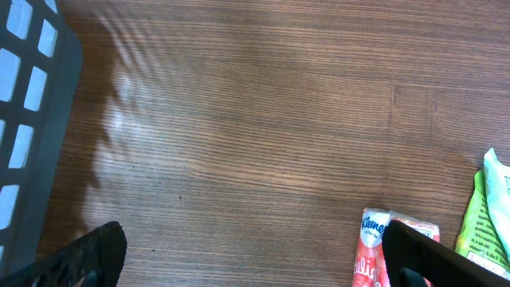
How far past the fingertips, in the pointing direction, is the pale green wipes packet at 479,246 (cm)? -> 6.8 centimeters
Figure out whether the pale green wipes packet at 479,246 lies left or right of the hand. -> Right
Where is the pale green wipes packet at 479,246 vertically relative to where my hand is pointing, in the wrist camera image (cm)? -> Down 8.0 centimeters
